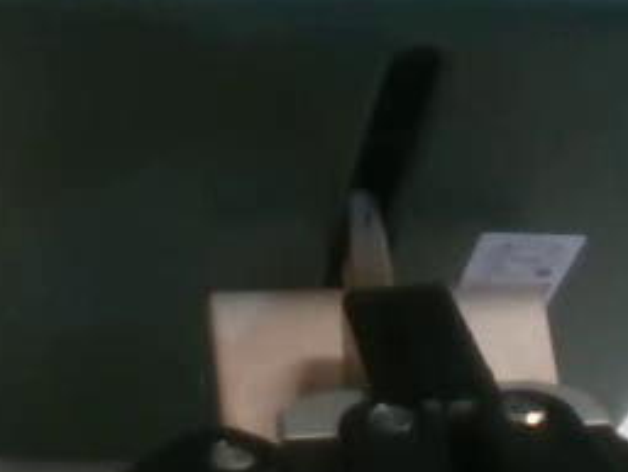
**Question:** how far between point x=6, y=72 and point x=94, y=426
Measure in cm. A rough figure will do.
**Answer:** around 12 cm

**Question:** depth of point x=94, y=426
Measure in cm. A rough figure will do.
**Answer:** around 29 cm

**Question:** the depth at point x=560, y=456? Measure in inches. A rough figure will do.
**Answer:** around 5 in

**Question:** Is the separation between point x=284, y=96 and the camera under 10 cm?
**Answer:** no

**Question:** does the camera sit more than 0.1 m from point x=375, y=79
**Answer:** yes

